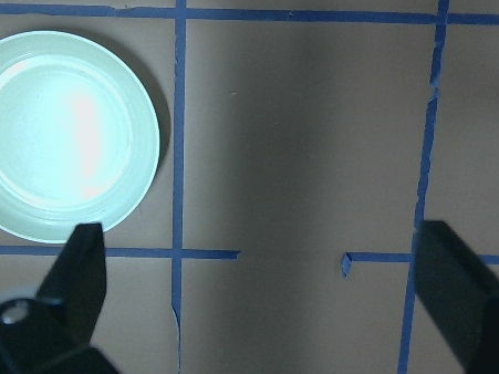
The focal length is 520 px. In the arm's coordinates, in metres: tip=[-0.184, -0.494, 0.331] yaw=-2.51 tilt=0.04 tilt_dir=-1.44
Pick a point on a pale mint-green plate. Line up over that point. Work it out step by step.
Pale mint-green plate: at (51, 136)
Where the gripper would land: (234, 94)
Gap right in the picture ≈ -0.174 m
Gap up in the picture ≈ -0.038 m
Picture right, in the arm's axes = (cos(yaw), sin(yaw)) = (cos(-2.51), sin(-2.51)) = (-0.807, -0.590)
Picture up, in the arm's axes = (-sin(yaw), cos(yaw)) = (0.590, -0.807)
Move = gap right × picture right + gap up × picture up = -0.174 × (-0.807, -0.590) + (-0.038) × (0.590, -0.807) = (0.118, 0.133) m
Goal = tip + move = (-0.184, -0.494) + (0.118, 0.133) = (-0.066, -0.361) m
Distance to move = √(0.118² + 0.133²) = 0.178 m
Lined up to begin with (within 0.02 m)? 0.178 ≥ 0.02, so no
